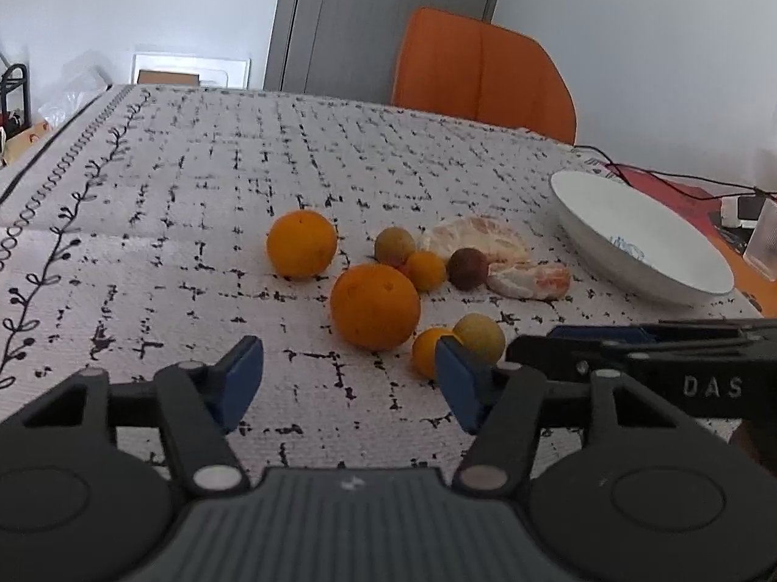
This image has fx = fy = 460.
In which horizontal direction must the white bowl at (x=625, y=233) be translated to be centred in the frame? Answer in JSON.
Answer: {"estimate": "left"}
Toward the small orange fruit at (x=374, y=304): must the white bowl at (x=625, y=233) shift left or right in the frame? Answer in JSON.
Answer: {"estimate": "left"}
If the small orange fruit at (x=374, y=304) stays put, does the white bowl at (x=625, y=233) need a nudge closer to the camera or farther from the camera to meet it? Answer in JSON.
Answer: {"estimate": "closer"}
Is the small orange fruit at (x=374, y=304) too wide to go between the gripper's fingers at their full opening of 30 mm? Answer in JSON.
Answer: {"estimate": true}
